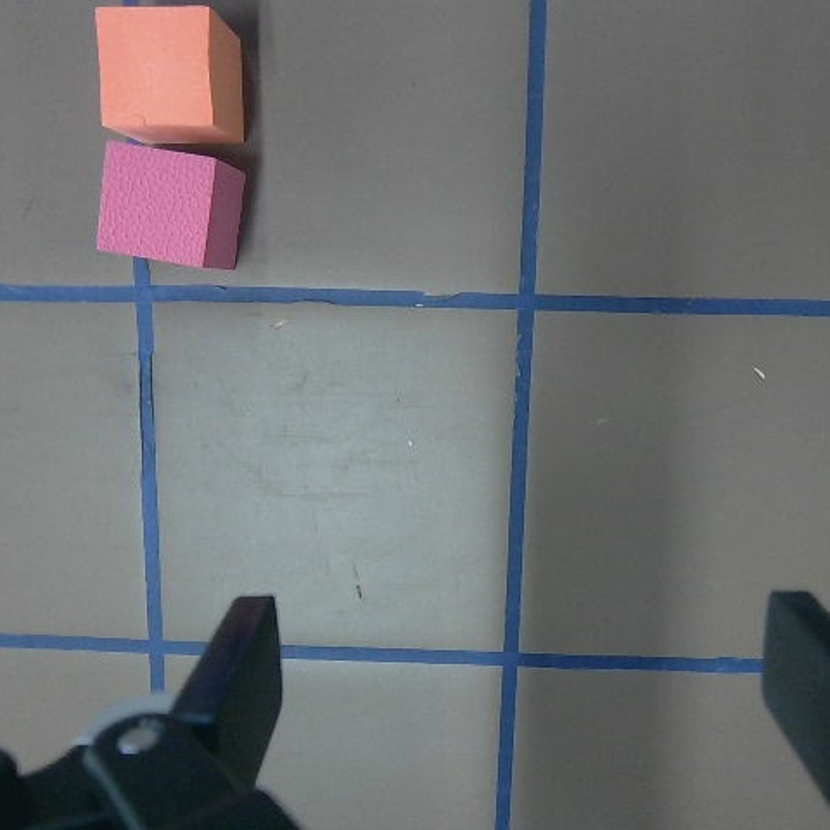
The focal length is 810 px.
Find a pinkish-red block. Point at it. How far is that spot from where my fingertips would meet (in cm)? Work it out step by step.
Where the fingertips would meet: at (520, 608), depth ≈ 15.9 cm
Pinkish-red block: at (168, 208), depth ≈ 43.8 cm
Forward = object depth - fingertip depth = 43.8 - 15.9 = 27.9 cm
Right of the fingertips ≈ -17.1 cm
Down from the fingertips ≈ -14.9 cm
Distance = √(forward² + right² + down²) = √(27.9² + (-17.1)² + (-14.9)²) = 36.0 cm
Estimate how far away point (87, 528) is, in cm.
53.4
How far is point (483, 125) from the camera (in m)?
0.48
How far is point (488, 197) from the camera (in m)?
0.49
